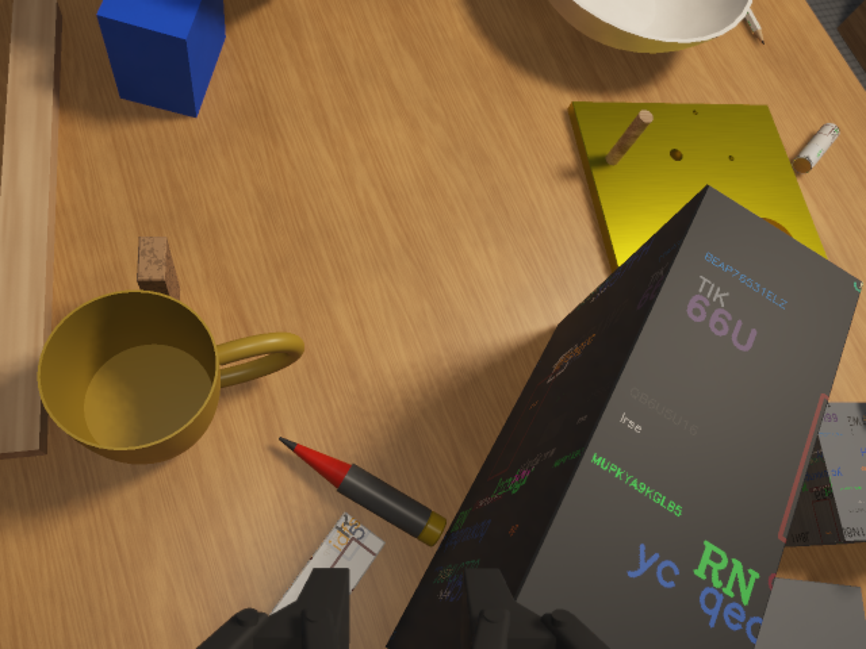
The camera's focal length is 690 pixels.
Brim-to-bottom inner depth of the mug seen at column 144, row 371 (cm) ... 5.7
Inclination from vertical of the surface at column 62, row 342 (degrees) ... 1
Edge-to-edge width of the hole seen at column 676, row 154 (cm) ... 1.0
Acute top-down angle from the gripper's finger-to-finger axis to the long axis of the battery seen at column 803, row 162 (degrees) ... 48
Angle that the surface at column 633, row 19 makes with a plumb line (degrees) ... 90
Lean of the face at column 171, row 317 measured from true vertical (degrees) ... 2
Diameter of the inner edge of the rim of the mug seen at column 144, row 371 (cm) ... 7.0
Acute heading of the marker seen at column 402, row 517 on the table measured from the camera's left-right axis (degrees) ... 28
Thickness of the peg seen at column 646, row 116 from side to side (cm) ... 1.0
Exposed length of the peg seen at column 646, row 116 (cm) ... 4.6
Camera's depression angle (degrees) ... 65
